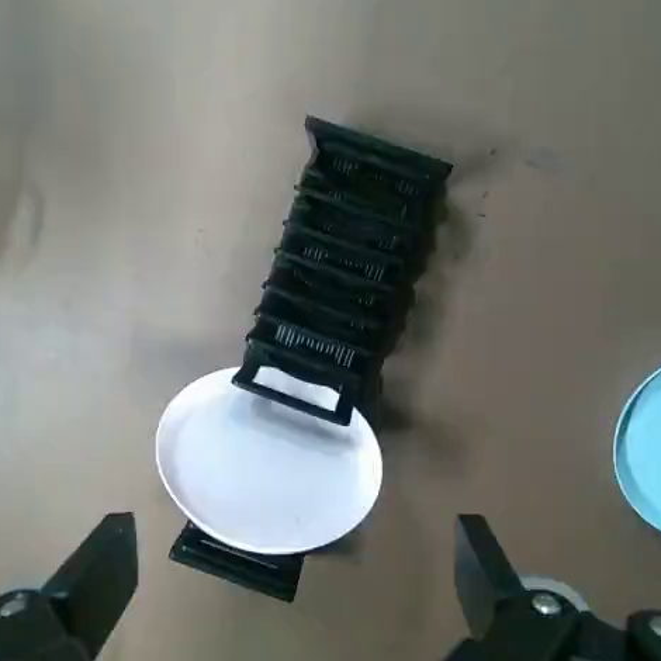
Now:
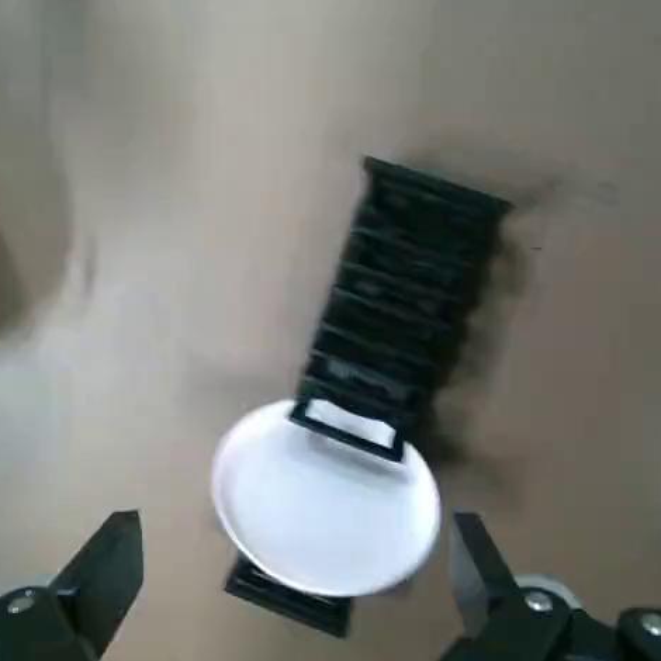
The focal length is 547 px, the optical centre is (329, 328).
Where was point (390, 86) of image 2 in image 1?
[337, 49]
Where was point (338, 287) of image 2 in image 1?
[283, 250]
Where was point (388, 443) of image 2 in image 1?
[334, 408]
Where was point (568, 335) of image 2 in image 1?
[512, 301]
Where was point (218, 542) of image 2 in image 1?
[167, 512]
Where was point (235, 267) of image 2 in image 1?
[181, 233]
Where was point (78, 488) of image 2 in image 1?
[21, 461]
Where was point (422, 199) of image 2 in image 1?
[367, 162]
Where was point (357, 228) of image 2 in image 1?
[301, 191]
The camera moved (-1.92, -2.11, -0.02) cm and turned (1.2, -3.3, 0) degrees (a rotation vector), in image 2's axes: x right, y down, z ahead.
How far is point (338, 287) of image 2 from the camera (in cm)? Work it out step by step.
In image 1: (283, 250)
Lens distortion: small
Without the rotation = (283, 250) rotated by (-1.2, 3.3, 0) degrees = (315, 262)
Shift in y = 262 − 287 = -25 px
Pixels from centre = 262 − 328 = -66 px
Depth = (focal length × move down − pixels from centre × move ahead) / shift = (547 × (-2.11) − (-66) × (-0.02)) / (-25) = (-1154.17 − 1.32) / (-25) = -1155.49 / (-25) = 46.2 cm
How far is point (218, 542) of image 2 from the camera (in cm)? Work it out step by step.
In image 1: (167, 512)
Lens distortion: small
Without the rotation = (167, 512) rotated by (-1.2, 3.3, 0) degrees = (200, 522)
Shift in y = 522 − 542 = -20 px
Pixels from centre = 522 − 328 = 194 px
Depth = (focal length × move down − pixels from centre × move ahead) / shift = (547 × (-2.11) − 194 × (-0.02)) / (-20) = (-1154.17 − (-3.88)) / (-20) = -1150.29 / (-20) = 57.5 cm
